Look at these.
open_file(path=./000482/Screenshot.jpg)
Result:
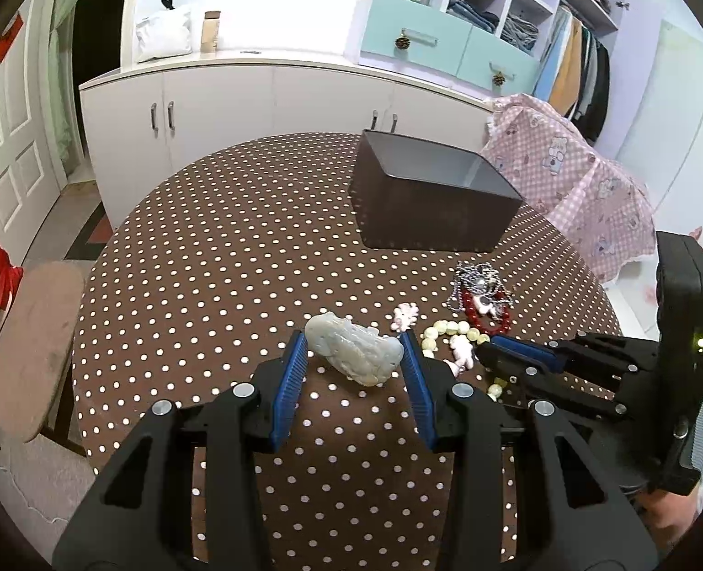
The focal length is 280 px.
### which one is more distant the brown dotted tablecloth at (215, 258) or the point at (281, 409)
The brown dotted tablecloth at (215, 258) sits farther back.

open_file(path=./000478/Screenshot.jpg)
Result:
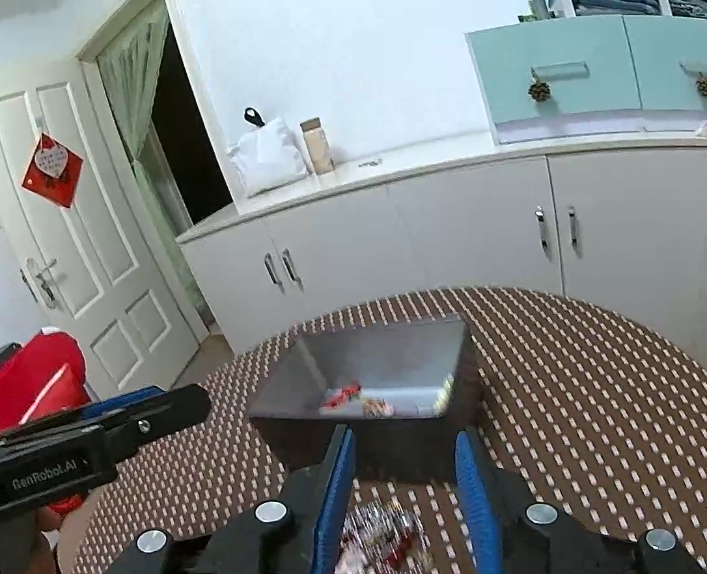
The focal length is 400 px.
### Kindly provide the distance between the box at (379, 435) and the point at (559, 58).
About 88.5 cm.

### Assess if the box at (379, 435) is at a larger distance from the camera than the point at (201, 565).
yes

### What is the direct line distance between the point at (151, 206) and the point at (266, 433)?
Roughly 229.7 cm.

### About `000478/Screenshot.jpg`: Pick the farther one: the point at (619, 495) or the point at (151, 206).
The point at (151, 206), it's more distant.

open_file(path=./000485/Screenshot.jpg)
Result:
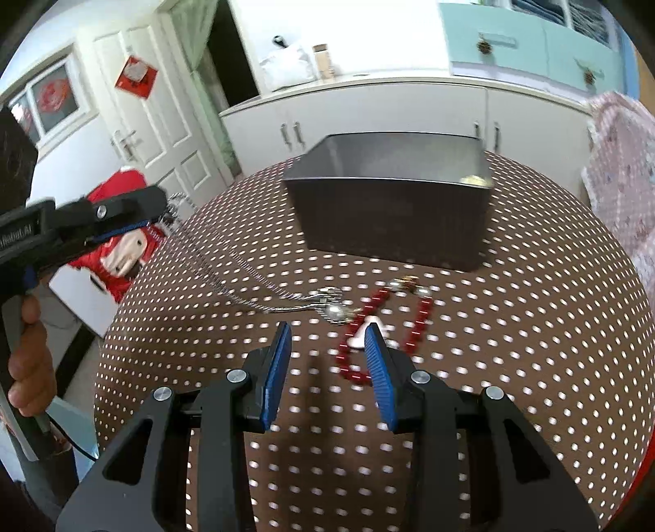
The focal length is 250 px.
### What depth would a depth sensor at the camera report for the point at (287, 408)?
Somewhere near 12.5 cm.

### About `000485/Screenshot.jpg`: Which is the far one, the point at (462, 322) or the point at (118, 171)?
It would be the point at (118, 171).

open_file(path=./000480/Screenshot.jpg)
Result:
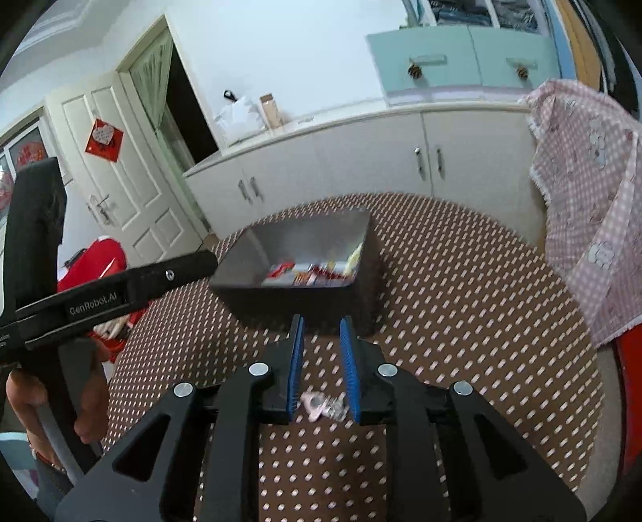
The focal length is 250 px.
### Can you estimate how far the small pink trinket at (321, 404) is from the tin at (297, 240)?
Around 16.6 cm, point to point.

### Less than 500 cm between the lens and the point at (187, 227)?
yes

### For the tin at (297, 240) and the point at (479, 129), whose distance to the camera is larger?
The point at (479, 129) is more distant.

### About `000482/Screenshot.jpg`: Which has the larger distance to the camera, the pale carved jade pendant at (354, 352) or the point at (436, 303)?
The point at (436, 303) is further.

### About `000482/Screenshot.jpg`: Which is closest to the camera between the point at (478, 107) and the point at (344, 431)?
Closer: the point at (344, 431)

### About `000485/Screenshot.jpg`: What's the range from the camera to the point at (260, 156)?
Roughly 110.4 cm from the viewpoint.

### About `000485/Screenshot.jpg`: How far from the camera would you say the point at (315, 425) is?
11.6 cm, roughly.

